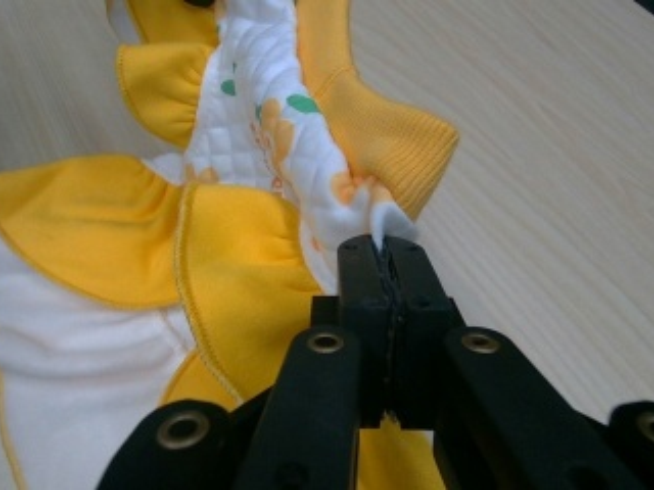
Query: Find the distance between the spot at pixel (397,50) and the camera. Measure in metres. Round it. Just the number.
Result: 0.33
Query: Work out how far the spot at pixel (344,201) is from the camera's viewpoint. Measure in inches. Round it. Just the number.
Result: 4
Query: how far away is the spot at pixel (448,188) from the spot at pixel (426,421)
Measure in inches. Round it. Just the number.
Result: 8
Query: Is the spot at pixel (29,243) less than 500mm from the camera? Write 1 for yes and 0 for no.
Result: 1
